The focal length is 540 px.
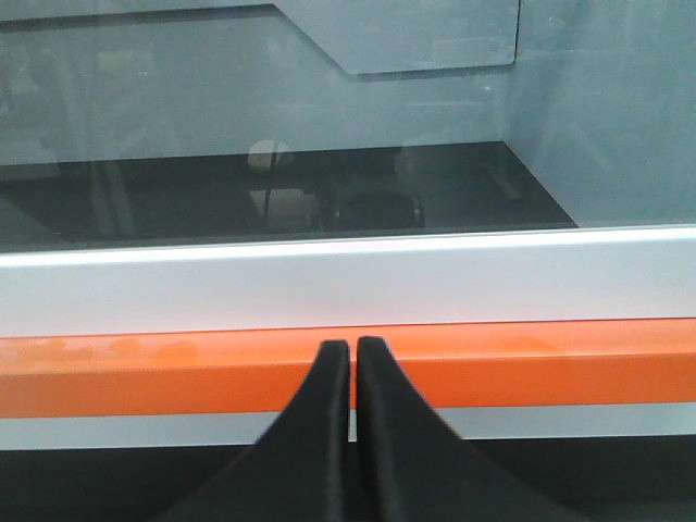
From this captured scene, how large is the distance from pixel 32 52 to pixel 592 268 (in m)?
0.97

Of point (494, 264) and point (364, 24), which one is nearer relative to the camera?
point (494, 264)

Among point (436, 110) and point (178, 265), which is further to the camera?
point (436, 110)

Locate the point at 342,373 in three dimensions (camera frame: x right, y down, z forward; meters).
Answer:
(-0.001, 0.024, 0.099)

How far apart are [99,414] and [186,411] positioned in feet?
0.11

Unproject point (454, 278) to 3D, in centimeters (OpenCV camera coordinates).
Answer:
(4.1, 1.4, 21.0)

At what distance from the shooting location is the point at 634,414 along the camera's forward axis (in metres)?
0.23

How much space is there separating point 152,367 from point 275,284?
0.06m

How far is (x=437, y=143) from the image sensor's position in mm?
943

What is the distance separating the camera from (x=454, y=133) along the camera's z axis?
931 mm

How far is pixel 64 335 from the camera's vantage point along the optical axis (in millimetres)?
228

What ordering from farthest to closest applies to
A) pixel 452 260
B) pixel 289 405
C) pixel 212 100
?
pixel 212 100 → pixel 452 260 → pixel 289 405

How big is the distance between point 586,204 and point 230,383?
0.51 meters

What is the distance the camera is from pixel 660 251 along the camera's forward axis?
20.3 centimetres

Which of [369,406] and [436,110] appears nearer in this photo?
[369,406]

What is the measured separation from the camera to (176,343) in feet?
0.72

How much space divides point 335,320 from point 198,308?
0.184 ft

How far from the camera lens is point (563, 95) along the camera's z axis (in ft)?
1.96

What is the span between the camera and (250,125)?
3.048 ft

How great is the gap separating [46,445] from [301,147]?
2.439ft

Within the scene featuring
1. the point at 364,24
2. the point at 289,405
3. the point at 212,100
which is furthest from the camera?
the point at 212,100

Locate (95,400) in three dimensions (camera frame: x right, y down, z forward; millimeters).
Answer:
(-99, 62, 212)

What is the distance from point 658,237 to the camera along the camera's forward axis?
20.1 cm
